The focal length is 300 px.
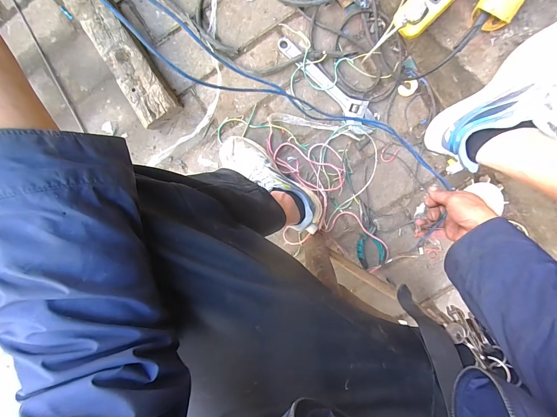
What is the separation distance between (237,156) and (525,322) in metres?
0.536

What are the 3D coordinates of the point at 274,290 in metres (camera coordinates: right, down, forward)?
(-0.004, 0.078, 0.289)

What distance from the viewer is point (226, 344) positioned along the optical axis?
0.943 feet

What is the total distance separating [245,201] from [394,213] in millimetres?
445

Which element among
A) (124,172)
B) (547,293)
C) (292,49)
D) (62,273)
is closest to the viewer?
(62,273)

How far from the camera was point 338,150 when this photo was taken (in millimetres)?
711

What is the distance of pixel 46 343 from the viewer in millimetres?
183

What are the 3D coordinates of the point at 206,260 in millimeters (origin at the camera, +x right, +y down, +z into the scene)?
(-65, 47, 269)

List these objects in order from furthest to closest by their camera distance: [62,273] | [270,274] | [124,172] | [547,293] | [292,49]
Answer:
[292,49] > [547,293] > [270,274] > [124,172] > [62,273]

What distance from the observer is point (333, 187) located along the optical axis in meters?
0.717

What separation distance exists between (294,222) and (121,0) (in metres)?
0.665

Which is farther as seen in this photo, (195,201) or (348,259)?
(348,259)

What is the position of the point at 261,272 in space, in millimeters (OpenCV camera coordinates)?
(-16, 61, 289)

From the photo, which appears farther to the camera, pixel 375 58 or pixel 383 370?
pixel 375 58

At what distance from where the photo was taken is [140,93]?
63.1cm

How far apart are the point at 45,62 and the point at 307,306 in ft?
2.745

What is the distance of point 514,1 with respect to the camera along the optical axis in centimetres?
46.7

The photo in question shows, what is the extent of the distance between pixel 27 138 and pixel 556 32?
68.0 cm

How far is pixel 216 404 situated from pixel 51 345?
0.190 meters

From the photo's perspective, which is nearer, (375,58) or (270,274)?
(270,274)

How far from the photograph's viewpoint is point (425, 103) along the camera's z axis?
27.01 inches

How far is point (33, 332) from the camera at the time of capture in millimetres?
183

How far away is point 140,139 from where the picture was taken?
712mm
